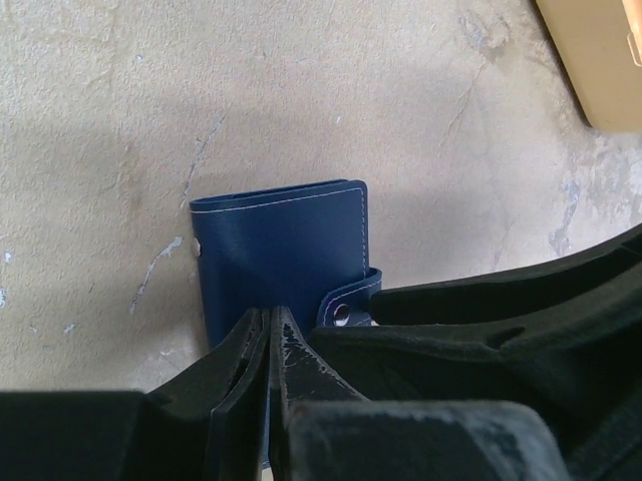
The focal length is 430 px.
Euclidean distance to the tan tray at column 630, row 42 from fingertips = 25 centimeters
